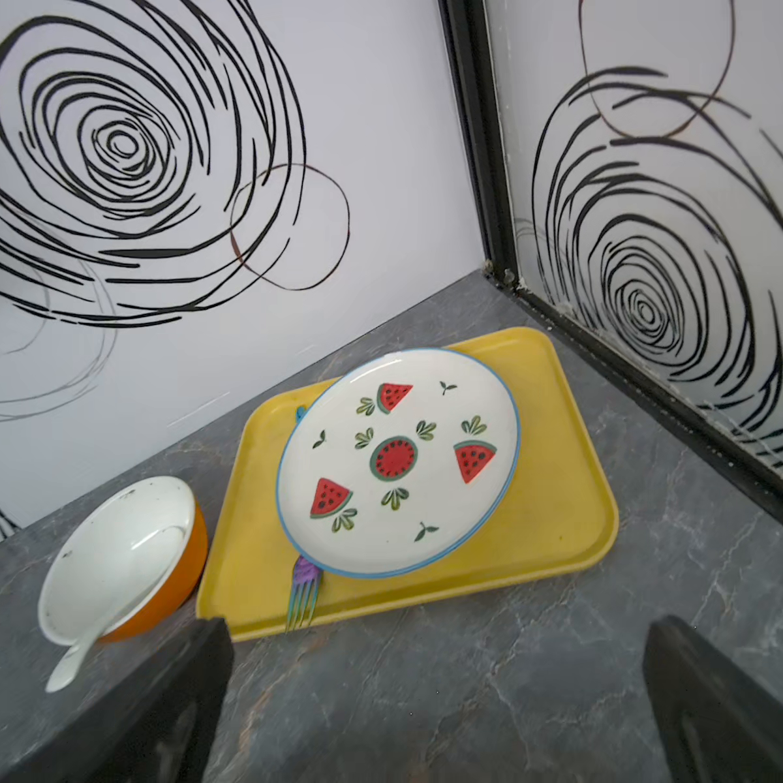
The white plate at [377, 512] measures 20.0 cm across.
The purple fork has a depth from the camera of 32.2 cm.
